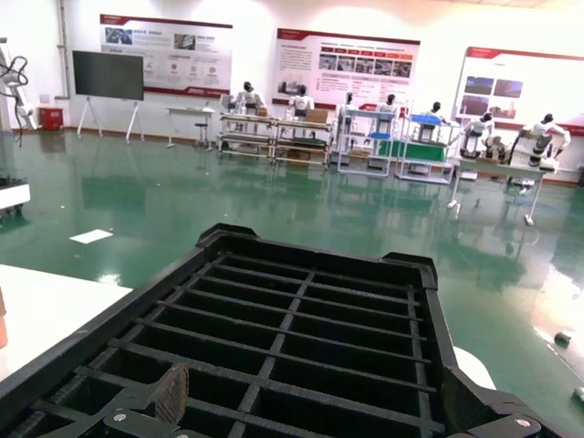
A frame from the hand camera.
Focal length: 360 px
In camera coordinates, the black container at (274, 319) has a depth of 0.4 metres.
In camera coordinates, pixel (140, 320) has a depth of 0.4 metres.
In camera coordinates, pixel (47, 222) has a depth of 2.8 metres.
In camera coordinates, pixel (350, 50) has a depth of 6.1 metres.
